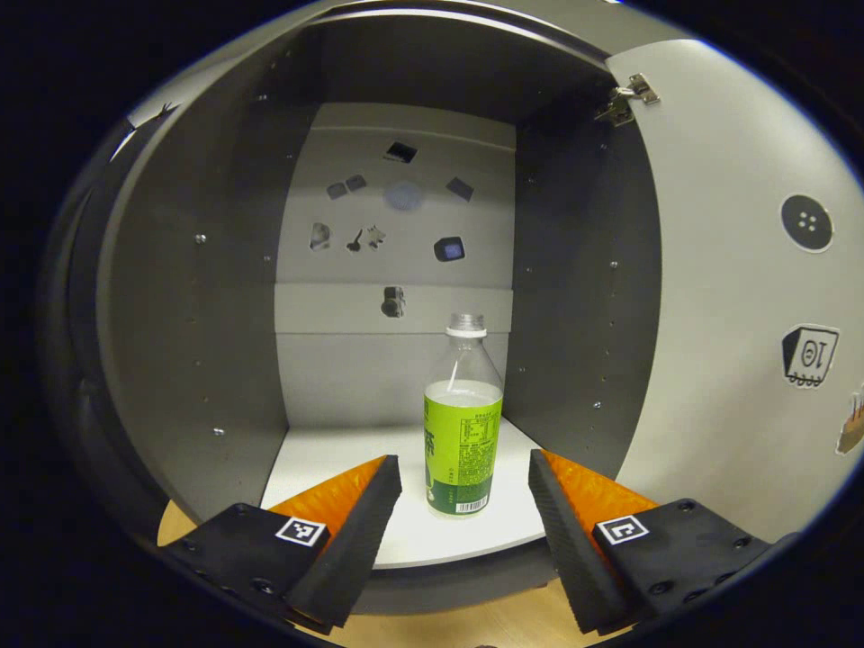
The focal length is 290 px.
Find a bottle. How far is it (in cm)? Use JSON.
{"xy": [463, 385], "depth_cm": 20.2}
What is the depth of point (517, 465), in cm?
32.1
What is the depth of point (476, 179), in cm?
42.3
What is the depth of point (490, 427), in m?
0.20
